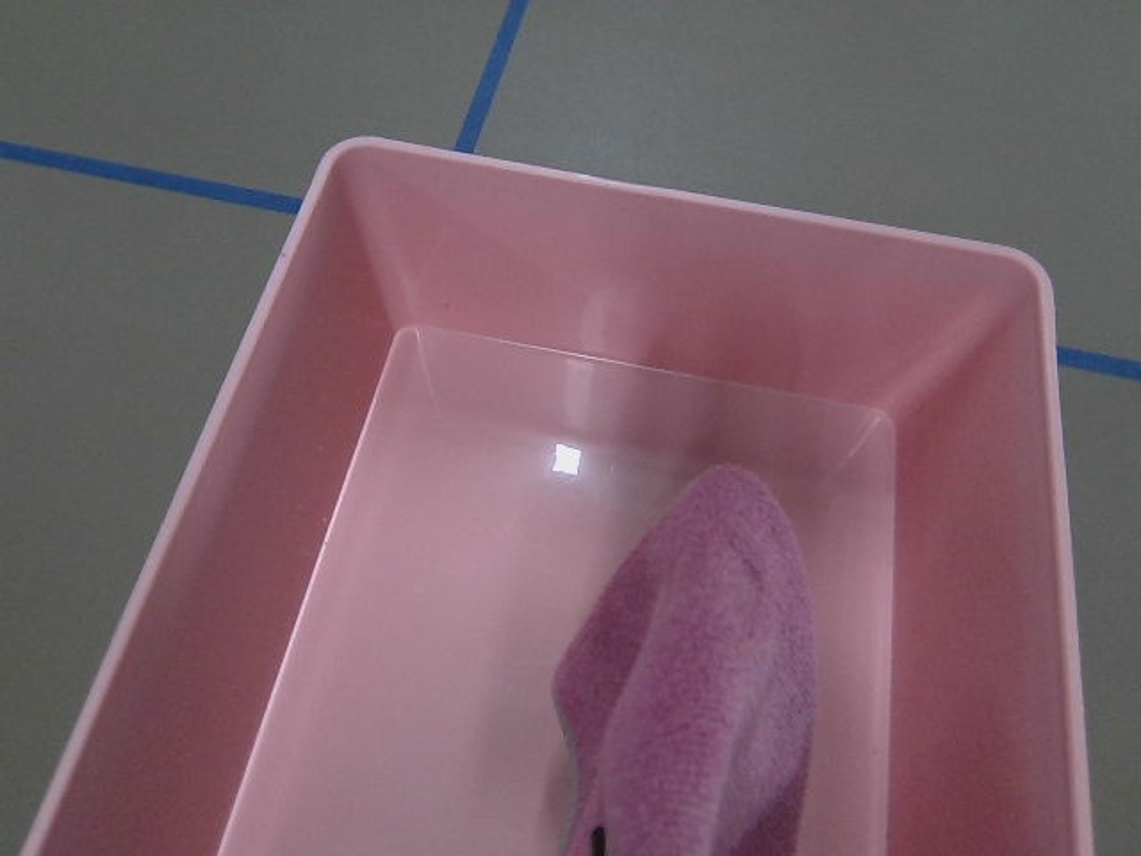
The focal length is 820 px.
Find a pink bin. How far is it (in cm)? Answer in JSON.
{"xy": [448, 230], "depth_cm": 30.9}
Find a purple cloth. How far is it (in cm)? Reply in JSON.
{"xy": [703, 658], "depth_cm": 16.6}
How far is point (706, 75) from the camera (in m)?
0.44
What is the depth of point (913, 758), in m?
0.28
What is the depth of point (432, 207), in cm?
30.0
